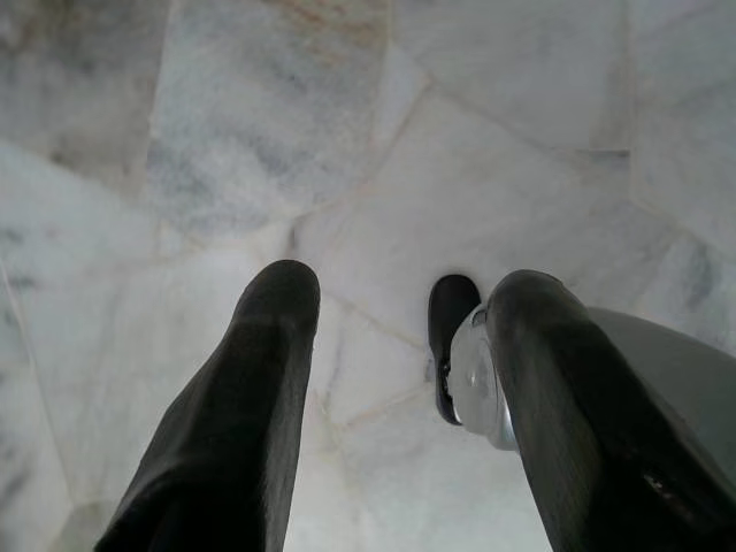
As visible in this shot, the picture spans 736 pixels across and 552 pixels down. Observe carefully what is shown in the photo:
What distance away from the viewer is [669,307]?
24.69 inches

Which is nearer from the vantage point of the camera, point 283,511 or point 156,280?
point 283,511

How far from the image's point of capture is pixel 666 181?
624 mm

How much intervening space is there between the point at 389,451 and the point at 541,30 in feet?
2.010

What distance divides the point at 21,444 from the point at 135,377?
8.05 inches

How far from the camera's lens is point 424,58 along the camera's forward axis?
0.639 metres

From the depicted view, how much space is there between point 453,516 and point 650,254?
44.6 cm

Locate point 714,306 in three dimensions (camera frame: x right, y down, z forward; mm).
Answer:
(459, 38, 623)

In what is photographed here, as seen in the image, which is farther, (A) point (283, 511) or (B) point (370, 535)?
(B) point (370, 535)

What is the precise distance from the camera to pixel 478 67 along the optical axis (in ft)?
2.083

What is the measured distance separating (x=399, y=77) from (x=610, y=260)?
37.8 cm

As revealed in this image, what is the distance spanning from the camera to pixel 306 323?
0.087 meters

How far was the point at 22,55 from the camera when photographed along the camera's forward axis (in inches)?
26.75

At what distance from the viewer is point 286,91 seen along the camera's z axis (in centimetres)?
65.0

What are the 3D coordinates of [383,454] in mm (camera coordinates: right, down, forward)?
(17, 246, 653)

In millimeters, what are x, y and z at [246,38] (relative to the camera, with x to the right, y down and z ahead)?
(-174, -335, 653)

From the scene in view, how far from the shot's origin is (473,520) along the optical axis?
645 millimetres

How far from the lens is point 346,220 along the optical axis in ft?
2.121

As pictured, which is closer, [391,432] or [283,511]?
[283,511]

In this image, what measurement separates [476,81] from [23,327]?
2.431ft

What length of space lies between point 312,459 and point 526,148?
521 mm
